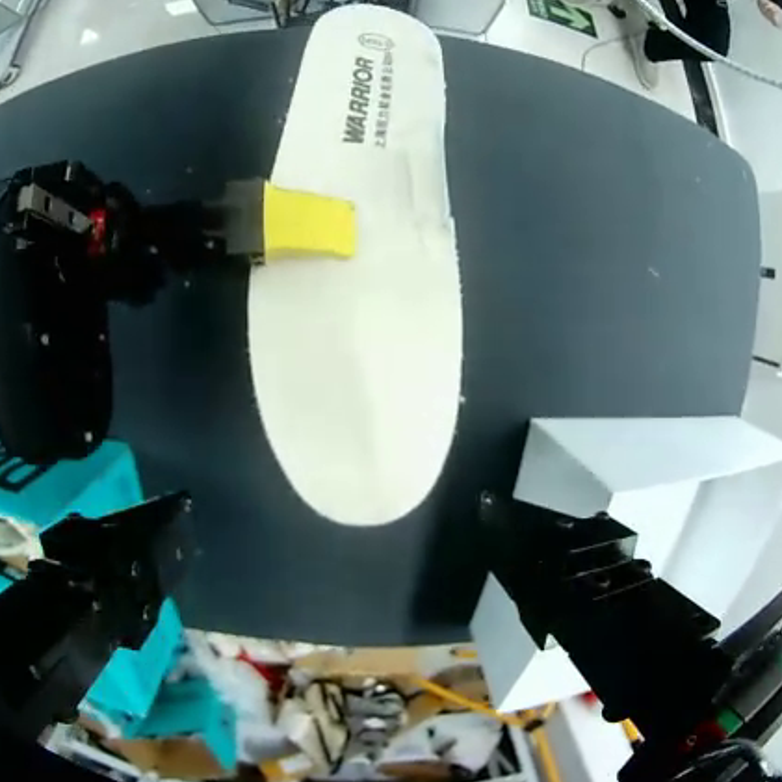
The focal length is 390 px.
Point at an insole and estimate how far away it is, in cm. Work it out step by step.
Position in the image: (363, 262)
Edges: (264, 265), (457, 265)
Apparent size = 457 − 264 = 193 px
True size ≈ 7.6 cm
Depth = focal length × true size / apparent size = 390 × 7.6 / 193 = 15.4 cm
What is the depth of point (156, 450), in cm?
35.4
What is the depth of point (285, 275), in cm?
14.5
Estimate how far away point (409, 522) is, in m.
0.365
